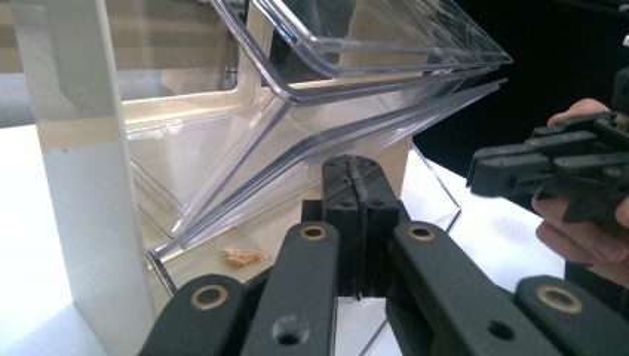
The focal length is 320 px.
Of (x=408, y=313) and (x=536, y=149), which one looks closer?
(x=408, y=313)

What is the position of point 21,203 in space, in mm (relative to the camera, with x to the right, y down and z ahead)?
(-250, 23, 273)

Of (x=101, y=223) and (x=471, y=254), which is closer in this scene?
(x=101, y=223)

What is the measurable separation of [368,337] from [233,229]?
0.152m

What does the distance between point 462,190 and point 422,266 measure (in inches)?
19.61

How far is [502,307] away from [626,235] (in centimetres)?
23.5

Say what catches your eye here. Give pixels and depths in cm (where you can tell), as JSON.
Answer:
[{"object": "bin", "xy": [312, 140]}, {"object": "white side panel", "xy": [82, 178], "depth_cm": 13.3}]

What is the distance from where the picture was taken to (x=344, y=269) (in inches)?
3.38

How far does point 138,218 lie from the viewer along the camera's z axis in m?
0.114

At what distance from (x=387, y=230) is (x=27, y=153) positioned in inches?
15.92

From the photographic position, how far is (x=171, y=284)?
12.4 cm

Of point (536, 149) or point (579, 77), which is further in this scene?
point (579, 77)

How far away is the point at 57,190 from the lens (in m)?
0.160

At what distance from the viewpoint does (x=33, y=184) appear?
295 millimetres

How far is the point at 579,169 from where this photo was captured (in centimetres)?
17.5

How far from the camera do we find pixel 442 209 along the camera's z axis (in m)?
0.447

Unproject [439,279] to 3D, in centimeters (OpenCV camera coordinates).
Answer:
(2.4, 1.9, 5.9)

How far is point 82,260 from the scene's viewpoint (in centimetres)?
16.9
